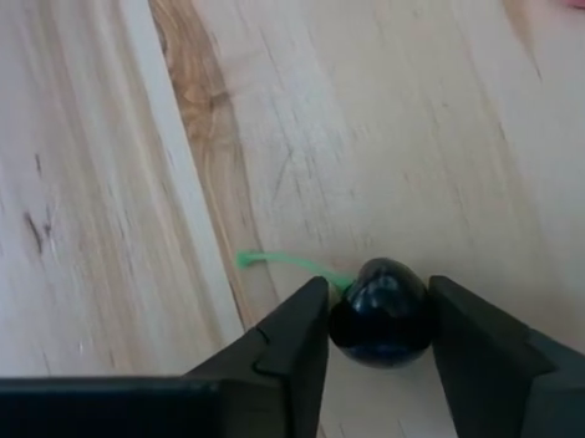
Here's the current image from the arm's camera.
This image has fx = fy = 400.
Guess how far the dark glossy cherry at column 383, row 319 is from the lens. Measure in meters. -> The camera is 0.092 m from the dark glossy cherry at column 383, row 319.
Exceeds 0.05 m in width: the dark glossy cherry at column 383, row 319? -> No.
